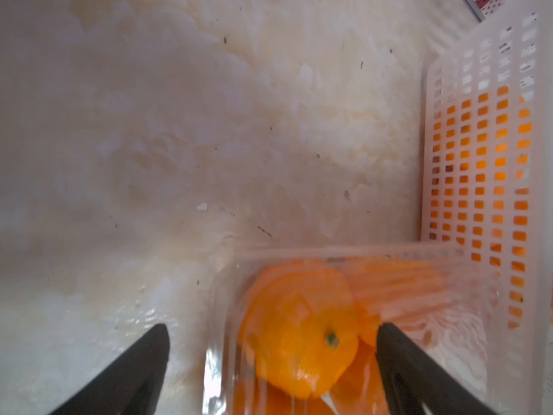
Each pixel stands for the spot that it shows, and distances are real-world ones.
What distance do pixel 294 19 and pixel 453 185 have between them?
19.4 centimetres

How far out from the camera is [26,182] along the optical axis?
4.08 inches

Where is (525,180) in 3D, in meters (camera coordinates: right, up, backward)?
(0.178, 0.018, -0.170)

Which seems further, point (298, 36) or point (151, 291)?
point (298, 36)

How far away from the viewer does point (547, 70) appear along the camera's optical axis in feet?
0.532

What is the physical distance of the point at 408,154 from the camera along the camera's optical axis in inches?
9.88

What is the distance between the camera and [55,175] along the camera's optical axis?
0.109 metres

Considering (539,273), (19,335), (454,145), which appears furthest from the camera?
(454,145)

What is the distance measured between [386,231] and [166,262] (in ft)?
0.666

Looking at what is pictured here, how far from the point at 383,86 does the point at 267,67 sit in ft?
0.421

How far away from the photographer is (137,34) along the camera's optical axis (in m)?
0.123

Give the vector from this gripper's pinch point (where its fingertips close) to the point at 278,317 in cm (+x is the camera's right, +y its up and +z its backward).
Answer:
(0.3, -0.4, -2.6)

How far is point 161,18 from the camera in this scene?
0.422 feet

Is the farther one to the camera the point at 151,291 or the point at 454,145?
the point at 454,145

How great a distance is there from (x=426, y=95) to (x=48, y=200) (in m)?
0.338

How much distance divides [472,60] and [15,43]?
314 mm

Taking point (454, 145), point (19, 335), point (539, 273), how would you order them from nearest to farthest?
1. point (19, 335)
2. point (539, 273)
3. point (454, 145)

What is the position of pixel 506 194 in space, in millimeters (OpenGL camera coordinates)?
(174, 10, -180)

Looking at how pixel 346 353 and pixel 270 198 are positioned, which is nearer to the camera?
pixel 346 353

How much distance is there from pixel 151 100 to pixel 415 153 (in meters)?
0.256

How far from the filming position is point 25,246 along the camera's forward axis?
0.342 feet

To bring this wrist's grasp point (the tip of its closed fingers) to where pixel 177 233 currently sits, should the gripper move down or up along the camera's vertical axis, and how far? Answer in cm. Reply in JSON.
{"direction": "up", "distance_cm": 3.5}

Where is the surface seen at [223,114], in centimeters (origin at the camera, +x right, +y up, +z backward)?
(-3.4, 5.6, -14.9)

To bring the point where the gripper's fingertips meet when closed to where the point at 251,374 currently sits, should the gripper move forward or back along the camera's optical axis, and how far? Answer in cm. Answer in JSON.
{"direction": "forward", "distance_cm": 3.2}

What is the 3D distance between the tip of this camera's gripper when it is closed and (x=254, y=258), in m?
0.071

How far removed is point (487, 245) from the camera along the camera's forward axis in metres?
0.190

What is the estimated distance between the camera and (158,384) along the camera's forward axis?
0.088 meters
